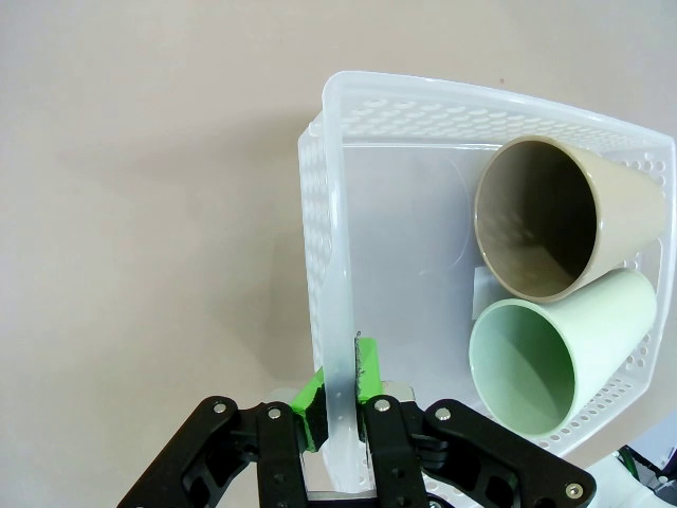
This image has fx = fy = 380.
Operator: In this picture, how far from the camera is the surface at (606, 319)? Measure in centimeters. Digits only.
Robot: 18.5
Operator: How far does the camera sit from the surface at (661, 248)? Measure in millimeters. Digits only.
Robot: 227
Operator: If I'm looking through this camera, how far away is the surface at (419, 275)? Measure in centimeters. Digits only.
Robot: 24.9
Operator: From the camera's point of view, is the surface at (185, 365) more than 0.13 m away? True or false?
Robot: True.
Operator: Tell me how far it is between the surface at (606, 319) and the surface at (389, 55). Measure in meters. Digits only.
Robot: 0.211
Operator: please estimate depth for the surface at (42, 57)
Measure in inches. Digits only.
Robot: 6.9
